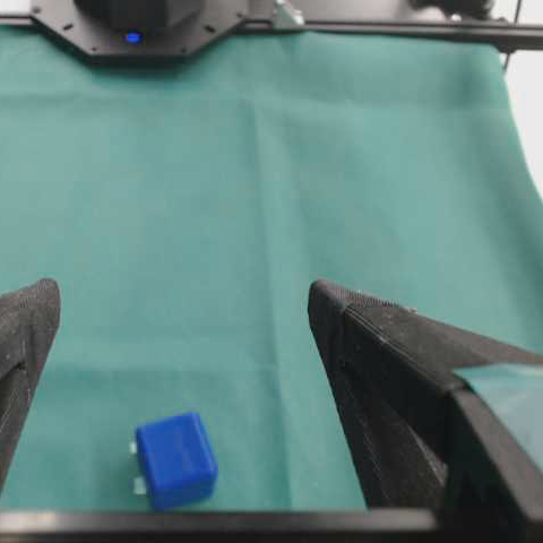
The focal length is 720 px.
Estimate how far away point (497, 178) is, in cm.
58.1
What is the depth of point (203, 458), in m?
0.39
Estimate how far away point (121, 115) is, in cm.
60.8
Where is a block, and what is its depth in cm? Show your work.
Location: (177, 459)
Endpoints: (141, 468), (213, 454)
Size in the image = sqrt((213 - 141)^2 + (468 - 454)^2) = 73 px
True size: about 4.1 cm
Distance from the camera = focal length * true size / size in the image = 720 * 4.1 / 73 = 40.4 cm
